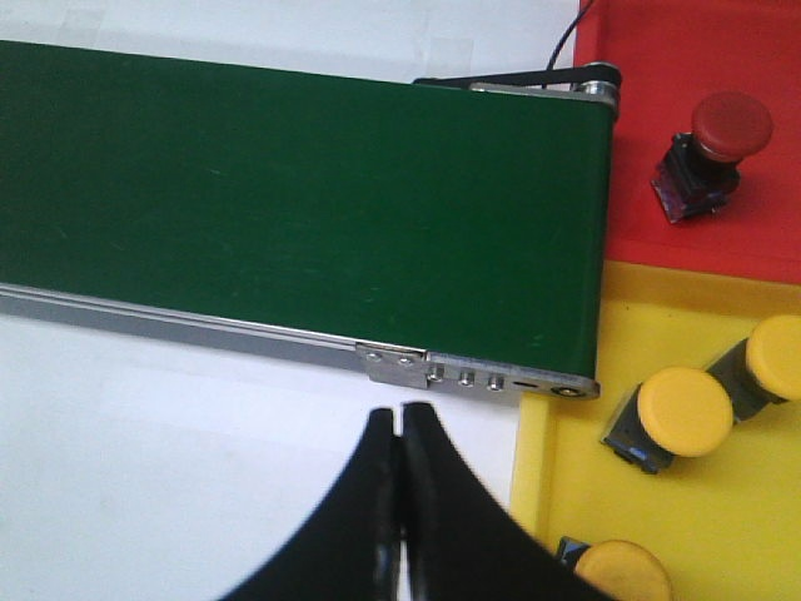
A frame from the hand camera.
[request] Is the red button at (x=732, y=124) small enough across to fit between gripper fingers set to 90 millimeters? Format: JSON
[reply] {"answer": true}
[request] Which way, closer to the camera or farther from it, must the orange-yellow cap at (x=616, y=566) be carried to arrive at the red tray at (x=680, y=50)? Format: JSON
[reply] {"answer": "farther"}
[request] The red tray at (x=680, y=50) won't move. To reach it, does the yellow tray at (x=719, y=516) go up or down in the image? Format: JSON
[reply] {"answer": "up"}
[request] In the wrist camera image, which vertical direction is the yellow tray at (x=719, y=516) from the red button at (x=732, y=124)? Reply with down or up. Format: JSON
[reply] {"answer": "down"}
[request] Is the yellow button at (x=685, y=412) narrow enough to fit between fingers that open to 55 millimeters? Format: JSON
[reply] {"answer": true}
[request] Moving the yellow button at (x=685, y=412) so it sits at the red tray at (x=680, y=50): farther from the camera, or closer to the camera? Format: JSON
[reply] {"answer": "farther"}
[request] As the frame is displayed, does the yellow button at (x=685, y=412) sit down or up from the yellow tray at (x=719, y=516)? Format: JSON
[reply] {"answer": "up"}
